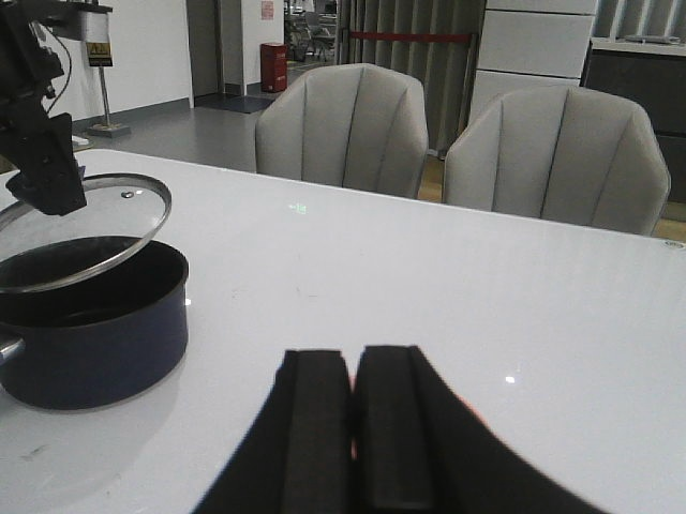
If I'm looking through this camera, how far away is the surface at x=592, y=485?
That's 39.3 cm.

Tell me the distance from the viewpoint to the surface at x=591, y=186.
It's roughly 123.0 cm from the lens.

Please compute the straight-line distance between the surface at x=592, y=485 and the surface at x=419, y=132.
About 102.4 cm, straight-line.

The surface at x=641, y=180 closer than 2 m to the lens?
Yes

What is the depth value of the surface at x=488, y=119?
Depth: 127.0 cm.

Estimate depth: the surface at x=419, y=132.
About 130.9 cm from the camera.

